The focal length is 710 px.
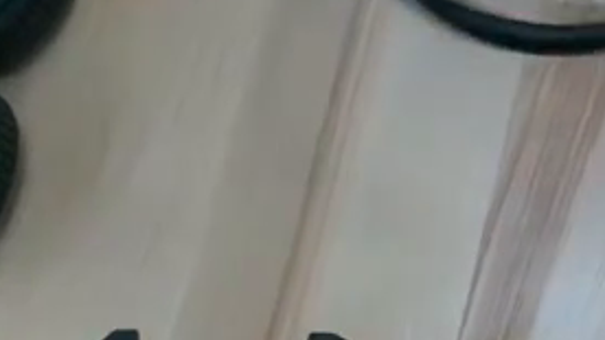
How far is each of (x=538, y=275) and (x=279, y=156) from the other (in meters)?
0.088

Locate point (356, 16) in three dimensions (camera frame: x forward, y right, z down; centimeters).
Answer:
(26.2, 1.7, -5.3)

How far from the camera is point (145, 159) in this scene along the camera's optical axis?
0.825ft

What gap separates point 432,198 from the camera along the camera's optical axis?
238mm

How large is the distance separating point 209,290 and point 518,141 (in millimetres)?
109

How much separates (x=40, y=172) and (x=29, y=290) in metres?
0.045

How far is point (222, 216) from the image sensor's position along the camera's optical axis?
242mm

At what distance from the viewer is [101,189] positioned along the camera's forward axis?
0.249 m

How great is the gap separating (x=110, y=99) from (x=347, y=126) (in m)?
0.087

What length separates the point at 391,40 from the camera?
25.8cm

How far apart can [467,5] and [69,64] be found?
0.144 meters

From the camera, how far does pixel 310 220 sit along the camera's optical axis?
0.784ft

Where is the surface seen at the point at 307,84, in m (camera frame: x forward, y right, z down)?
(0.255, 0.001, -0.029)

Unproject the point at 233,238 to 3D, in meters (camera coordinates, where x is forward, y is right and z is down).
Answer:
(0.239, -0.024, 0.023)

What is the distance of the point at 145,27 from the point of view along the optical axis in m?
0.269

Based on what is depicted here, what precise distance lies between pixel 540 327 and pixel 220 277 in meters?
0.098

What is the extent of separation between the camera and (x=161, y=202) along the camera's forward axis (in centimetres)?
24.5

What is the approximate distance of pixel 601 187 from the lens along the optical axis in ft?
0.771
